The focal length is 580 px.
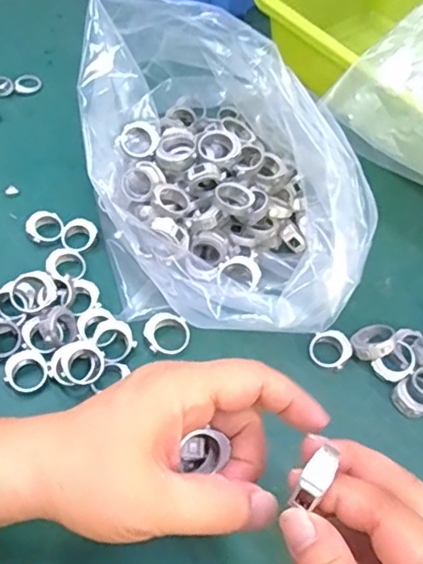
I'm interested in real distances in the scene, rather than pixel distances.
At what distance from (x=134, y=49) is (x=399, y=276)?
9.90 inches

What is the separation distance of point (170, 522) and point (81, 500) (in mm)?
35

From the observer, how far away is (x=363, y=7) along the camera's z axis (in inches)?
22.71

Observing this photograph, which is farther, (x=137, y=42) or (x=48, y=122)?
(x=48, y=122)

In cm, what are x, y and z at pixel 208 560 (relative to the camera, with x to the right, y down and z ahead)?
(-0.2, 14.8, 30.4)

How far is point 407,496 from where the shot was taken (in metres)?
0.225

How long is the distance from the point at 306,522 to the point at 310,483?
0.56 inches

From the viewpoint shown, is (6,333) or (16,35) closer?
(6,333)

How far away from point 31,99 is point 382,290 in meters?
0.336

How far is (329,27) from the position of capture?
57.4 centimetres

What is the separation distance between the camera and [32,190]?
1.441 feet

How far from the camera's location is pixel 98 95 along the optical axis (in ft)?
1.266

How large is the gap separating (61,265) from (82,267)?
1.5 centimetres

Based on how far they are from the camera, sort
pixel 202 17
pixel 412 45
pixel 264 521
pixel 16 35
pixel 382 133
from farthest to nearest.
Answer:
pixel 16 35 → pixel 412 45 → pixel 382 133 → pixel 202 17 → pixel 264 521

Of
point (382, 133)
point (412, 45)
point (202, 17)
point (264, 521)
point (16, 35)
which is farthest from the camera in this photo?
point (16, 35)

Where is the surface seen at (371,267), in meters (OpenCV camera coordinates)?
(0.116, -0.011, 0.419)

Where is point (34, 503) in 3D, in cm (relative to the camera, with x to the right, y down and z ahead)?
(-7.0, 8.7, 22.4)

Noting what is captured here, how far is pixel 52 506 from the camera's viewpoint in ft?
0.728

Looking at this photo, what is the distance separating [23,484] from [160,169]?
0.759 feet

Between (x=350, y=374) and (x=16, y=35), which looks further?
(x=16, y=35)

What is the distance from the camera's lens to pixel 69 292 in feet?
1.242

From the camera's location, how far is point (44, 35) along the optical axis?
0.545m

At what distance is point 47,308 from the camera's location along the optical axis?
1.189 ft
